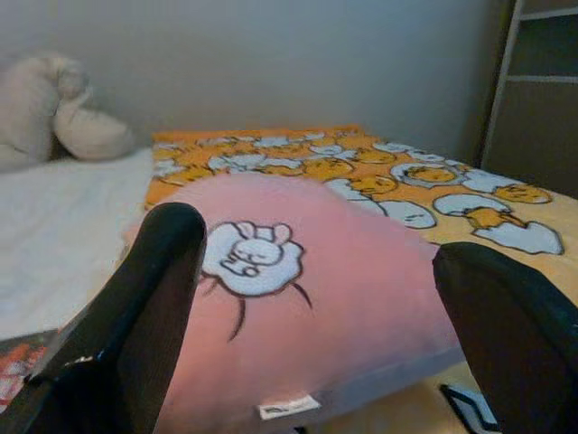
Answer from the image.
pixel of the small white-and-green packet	Not in frame.
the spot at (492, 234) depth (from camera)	0.606 m.
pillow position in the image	(344, 297)
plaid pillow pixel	No plaid pillow visible.
